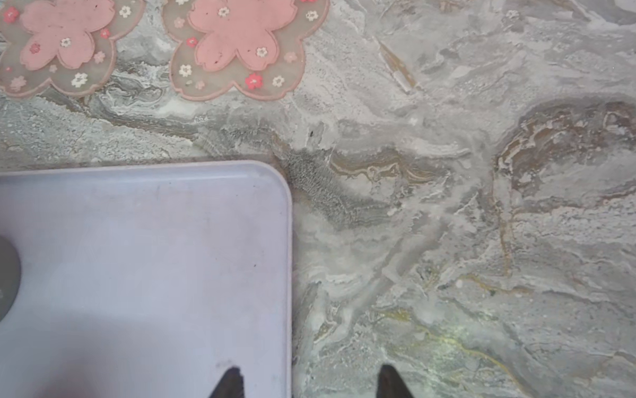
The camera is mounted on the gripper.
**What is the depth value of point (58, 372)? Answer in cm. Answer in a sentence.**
From the lens, point (58, 372) is about 25.9 cm away.

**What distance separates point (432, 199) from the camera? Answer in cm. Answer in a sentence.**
Judging by eye, point (432, 199) is 26.4 cm from the camera.

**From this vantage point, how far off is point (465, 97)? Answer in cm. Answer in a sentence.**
Point (465, 97) sits 27.9 cm from the camera.

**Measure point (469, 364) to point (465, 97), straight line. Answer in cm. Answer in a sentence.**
Taking depth into account, point (469, 364) and point (465, 97) are 17.8 cm apart.

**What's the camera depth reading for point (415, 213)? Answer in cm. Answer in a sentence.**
The camera's distance to point (415, 213) comes out to 26.3 cm.

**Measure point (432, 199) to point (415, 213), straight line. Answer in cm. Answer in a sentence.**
Taking depth into account, point (432, 199) and point (415, 213) are 1.6 cm apart.

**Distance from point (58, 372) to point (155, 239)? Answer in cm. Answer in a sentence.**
Measured point to point, point (155, 239) and point (58, 372) are 11.0 cm apart.

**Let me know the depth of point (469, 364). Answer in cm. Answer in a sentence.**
From the lens, point (469, 364) is about 23.8 cm away.

